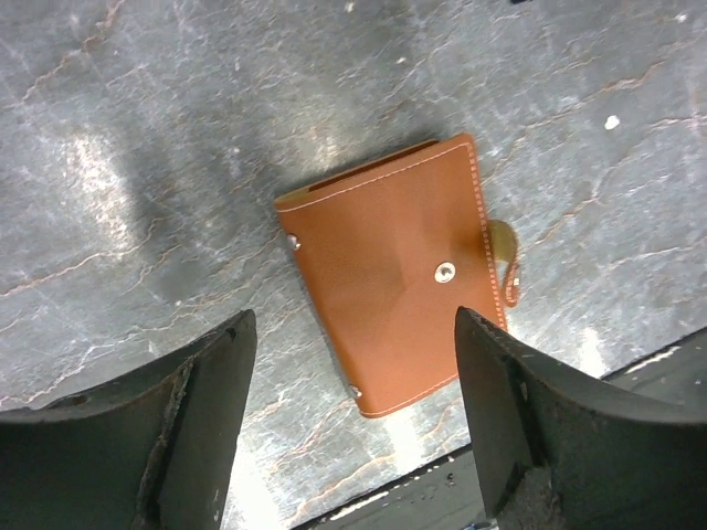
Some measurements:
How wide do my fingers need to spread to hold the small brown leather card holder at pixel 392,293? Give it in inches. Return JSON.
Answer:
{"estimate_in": 4}
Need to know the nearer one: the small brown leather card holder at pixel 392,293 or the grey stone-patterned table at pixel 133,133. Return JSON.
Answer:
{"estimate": "grey stone-patterned table"}
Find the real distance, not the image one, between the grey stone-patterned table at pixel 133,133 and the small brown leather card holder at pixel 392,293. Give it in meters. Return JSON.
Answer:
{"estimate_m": 0.11}
